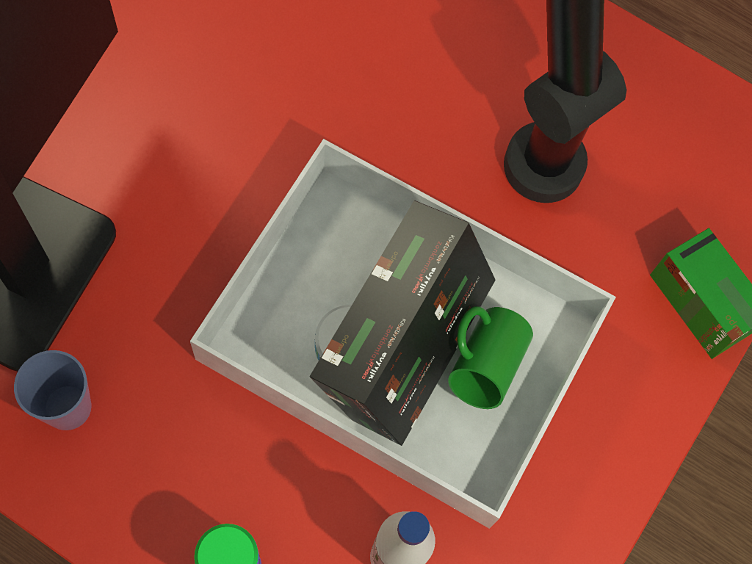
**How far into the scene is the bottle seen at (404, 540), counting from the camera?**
115 centimeters

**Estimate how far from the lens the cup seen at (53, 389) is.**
140 centimeters

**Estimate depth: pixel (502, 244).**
144 centimeters

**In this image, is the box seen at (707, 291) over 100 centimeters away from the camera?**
yep

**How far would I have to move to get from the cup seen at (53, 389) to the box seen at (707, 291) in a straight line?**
78 centimeters

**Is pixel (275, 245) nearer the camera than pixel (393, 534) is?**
nope

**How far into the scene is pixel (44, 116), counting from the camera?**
132 centimeters

